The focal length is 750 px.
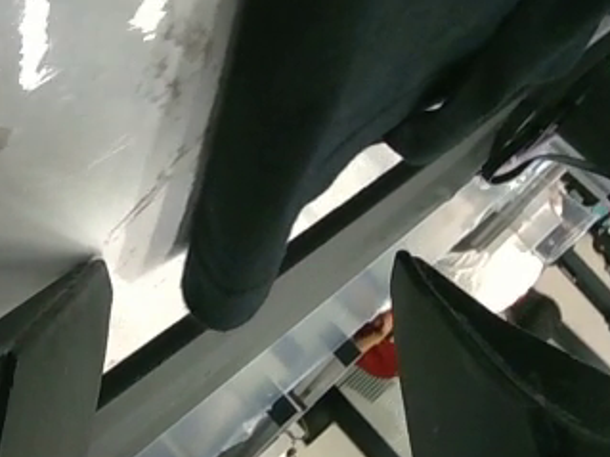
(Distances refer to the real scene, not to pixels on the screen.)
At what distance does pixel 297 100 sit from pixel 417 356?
46 millimetres

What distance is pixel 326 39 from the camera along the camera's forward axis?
0.109 meters

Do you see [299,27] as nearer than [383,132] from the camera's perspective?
Yes

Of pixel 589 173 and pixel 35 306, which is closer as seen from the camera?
pixel 35 306

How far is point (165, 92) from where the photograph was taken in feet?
0.379

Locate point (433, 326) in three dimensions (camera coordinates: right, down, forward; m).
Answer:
(0.019, 0.014, 0.115)

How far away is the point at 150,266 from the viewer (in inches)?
6.91

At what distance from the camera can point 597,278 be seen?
1.526 m

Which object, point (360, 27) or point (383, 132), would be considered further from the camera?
point (383, 132)

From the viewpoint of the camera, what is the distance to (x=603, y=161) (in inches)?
19.50

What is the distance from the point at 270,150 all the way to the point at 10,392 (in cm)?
6.1

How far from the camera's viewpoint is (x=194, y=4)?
102mm

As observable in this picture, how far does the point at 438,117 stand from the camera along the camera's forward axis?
227mm

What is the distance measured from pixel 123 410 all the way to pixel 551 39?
18.0cm

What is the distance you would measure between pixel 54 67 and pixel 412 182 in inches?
10.60

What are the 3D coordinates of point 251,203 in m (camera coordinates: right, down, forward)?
(-0.010, -0.005, 0.143)

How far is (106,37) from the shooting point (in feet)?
0.303

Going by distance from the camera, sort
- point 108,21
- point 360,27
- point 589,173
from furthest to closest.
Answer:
point 589,173 > point 360,27 > point 108,21

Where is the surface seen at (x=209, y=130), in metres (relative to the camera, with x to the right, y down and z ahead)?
(-0.018, -0.019, 0.140)

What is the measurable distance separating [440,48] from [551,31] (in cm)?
3.7

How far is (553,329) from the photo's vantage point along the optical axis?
3.285 meters

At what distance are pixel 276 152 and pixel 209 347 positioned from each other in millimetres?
166

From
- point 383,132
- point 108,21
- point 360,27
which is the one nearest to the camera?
point 108,21
